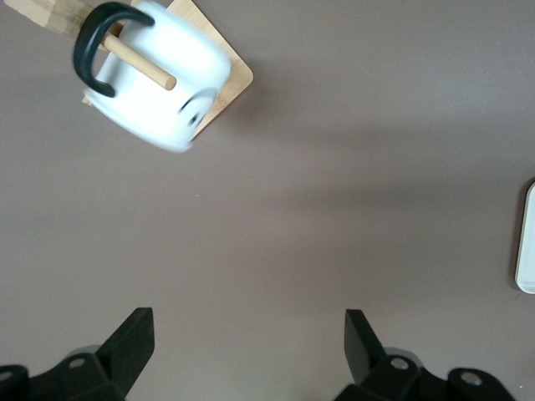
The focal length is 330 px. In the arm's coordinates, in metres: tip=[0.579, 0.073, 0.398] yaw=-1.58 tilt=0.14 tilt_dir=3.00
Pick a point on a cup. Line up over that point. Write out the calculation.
Cup: at (164, 117)
Where the gripper would land: (268, 187)
Error right in the image ≈ -0.068 m
Error up in the image ≈ 0.108 m
Image right, in the arm's axes = (cos(yaw), sin(yaw)) = (cos(-1.58), sin(-1.58)) = (-0.009, -1.000)
Image up, in the arm's axes = (-sin(yaw), cos(yaw)) = (1.000, -0.009)
Move = error right × image right + error up × image up = -0.068 × (-0.009, -1.000) + 0.108 × (1.000, -0.009) = (0.109, 0.067) m
Goal = tip + move = (0.579, 0.073) + (0.109, 0.067) = (0.688, 0.140) m
Distance to move = √(0.109² + 0.067²) = 0.128 m
Lined up before the move (within 0.02 m)? 0.128 ≥ 0.02, so no
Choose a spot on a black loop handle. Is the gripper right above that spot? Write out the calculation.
Black loop handle: at (106, 14)
Where the gripper would land: (268, 187)
Error right in the image ≈ -0.090 m
Error up in the image ≈ 0.170 m
Image right, in the arm's axes = (cos(yaw), sin(yaw)) = (cos(-1.58), sin(-1.58)) = (-0.009, -1.000)
Image up, in the arm's axes = (-sin(yaw), cos(yaw)) = (1.000, -0.009)
Move = error right × image right + error up × image up = -0.090 × (-0.009, -1.000) + 0.170 × (1.000, -0.009) = (0.171, 0.088) m
Goal = tip + move = (0.579, 0.073) + (0.171, 0.088) = (0.750, 0.161) m
Distance to move = √(0.171² + 0.088²) = 0.192 m
Lined up (within 0.02 m)? 0.192 ≥ 0.02, so no
